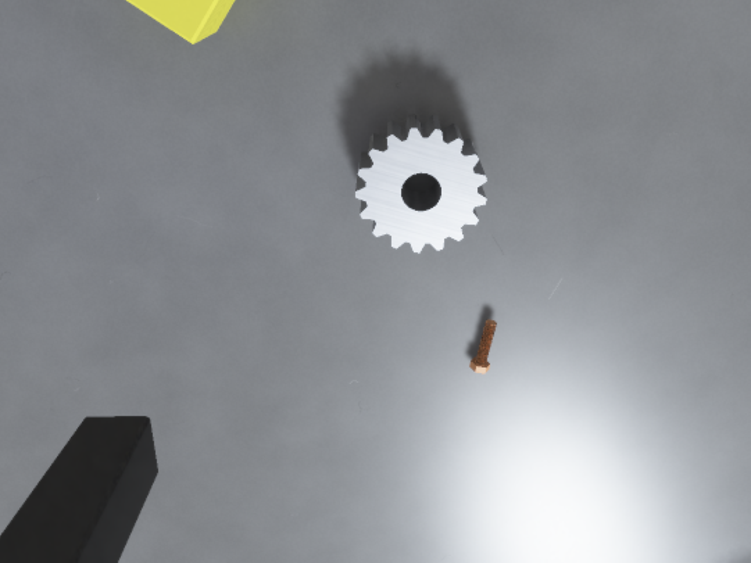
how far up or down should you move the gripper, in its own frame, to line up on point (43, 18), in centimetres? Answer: up: 5.0 centimetres
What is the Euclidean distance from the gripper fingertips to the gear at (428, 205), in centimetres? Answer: ~12.0 centimetres
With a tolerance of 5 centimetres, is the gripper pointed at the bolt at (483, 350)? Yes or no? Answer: no
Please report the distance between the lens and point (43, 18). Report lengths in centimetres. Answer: ~21.6 centimetres
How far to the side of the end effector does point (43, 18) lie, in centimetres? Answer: left: 11.4 centimetres
